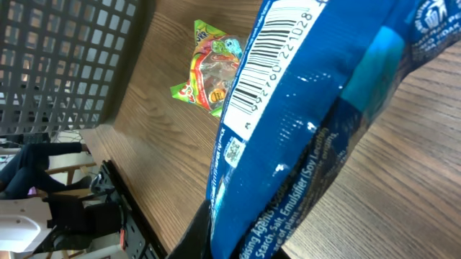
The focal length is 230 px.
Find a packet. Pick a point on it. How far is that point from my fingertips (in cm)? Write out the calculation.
Where the fingertips would meet: pixel (227, 214), depth ≈ 9.5 cm
Packet: pixel (218, 53), depth ≈ 30.8 cm
Ahead = object depth − fingertip depth = 30.8 − 9.5 = 21.3 cm
Right of the fingertips ≈ -1.3 cm
Down from the fingertips ≈ -13.4 cm
Straight-line distance = √(ahead² + right² + down²) = √(21.3² + (-1.3)² + (-13.4)²) = 25.2 cm
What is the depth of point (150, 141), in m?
0.48
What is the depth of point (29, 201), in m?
0.34
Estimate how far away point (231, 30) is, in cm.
35.5
